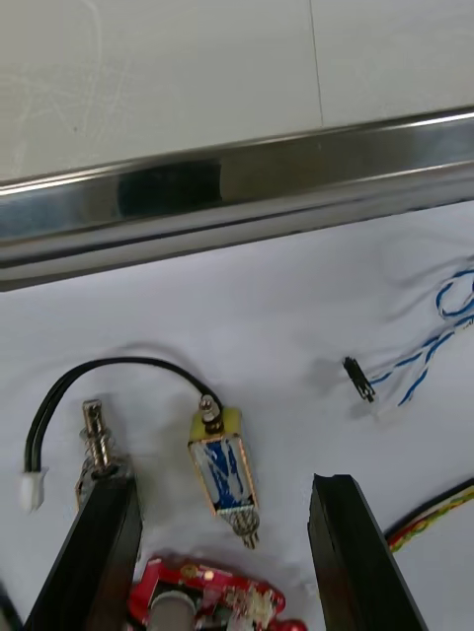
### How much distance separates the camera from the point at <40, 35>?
about 95 millimeters

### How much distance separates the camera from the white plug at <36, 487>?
about 126 millimeters

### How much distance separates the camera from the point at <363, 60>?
about 109 millimeters

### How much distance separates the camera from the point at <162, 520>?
about 136 millimeters

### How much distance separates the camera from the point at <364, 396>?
about 125 millimeters

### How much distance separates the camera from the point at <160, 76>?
about 102 millimeters

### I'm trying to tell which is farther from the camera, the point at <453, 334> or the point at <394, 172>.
the point at <453, 334>

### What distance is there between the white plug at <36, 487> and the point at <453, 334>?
about 150 millimeters

